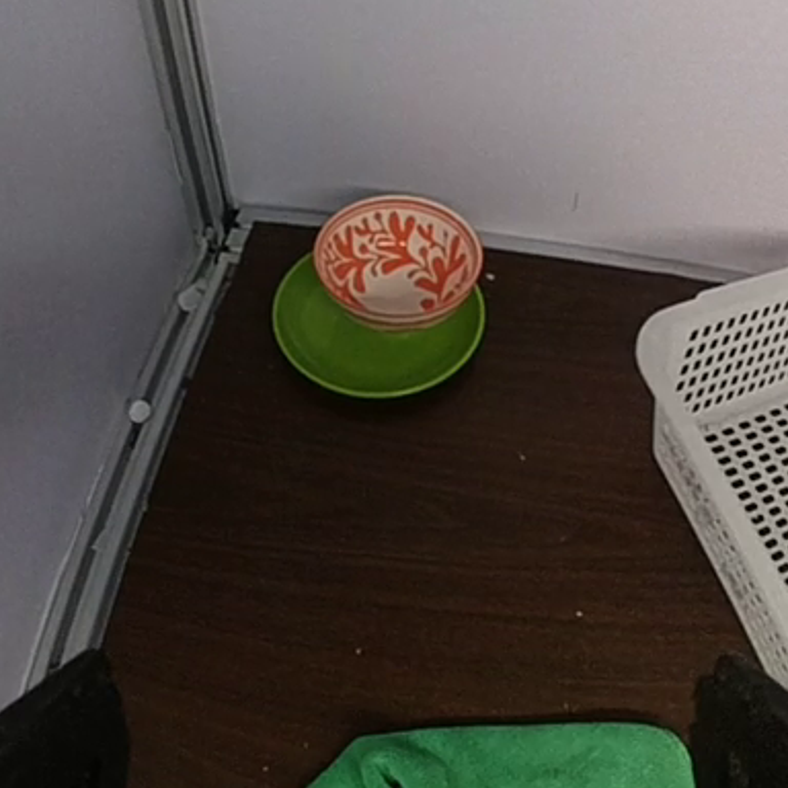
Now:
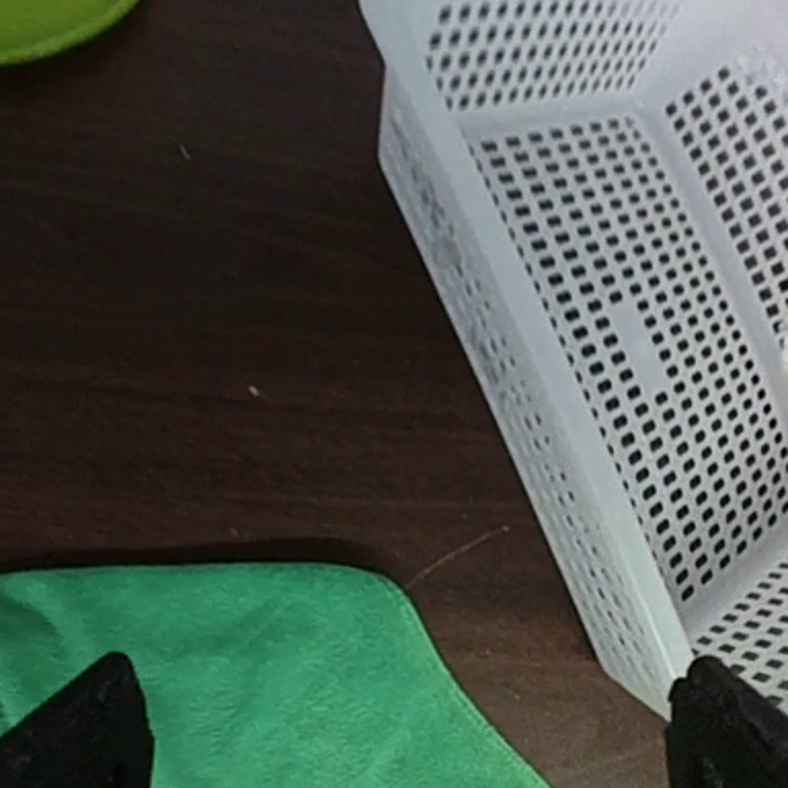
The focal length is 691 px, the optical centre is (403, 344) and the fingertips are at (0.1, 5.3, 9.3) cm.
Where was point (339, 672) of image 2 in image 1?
out of view
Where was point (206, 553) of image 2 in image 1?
[547, 718]
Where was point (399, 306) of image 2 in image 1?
[673, 553]
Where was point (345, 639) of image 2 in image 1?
[640, 771]
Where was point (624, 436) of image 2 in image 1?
out of view
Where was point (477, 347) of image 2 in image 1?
[727, 576]
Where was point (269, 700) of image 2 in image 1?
out of view
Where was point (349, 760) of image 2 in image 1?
out of view
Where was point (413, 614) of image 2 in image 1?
[686, 755]
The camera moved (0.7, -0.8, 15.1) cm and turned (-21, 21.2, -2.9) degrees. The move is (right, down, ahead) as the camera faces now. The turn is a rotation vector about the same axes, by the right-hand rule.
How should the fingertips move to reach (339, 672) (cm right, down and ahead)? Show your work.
Match in image 1: out of view, so can't triangulate
Depth ≈ 23.6 cm
Right of the camera ≈ -2.4 cm
Down from the camera ≈ 12.1 cm
From the fingertips = (right, down, depth) - fingertips = (-2.4, 12.1, 23.6) - (0.1, 5.3, 9.3) = (-2.5, 6.8, 14.3) cm
If I closed now, would that point be between the fingertips? no
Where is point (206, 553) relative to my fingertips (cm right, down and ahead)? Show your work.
Match in image 1: (547, 718)
Lens distortion: too large to triangulate
Depth ≈ 24.4 cm
Right of the camera ≈ -7.4 cm
Down from the camera ≈ 7.8 cm
From the fingertips = (right, down, depth) - fingertips = (-7.4, 7.8, 24.4) - (0.1, 5.3, 9.3) = (-7.5, 2.5, 15.1) cm
If I closed now, would that point be between the fingertips? no
